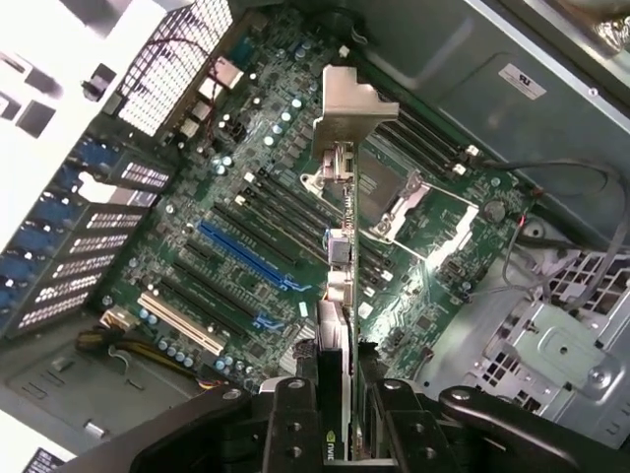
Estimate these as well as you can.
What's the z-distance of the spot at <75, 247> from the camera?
about 0.256 meters
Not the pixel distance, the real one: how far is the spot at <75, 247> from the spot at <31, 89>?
about 0.183 meters
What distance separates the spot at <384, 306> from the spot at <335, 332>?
about 0.226 meters
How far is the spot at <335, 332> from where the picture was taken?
about 0.146 meters
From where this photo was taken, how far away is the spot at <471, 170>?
about 0.361 meters
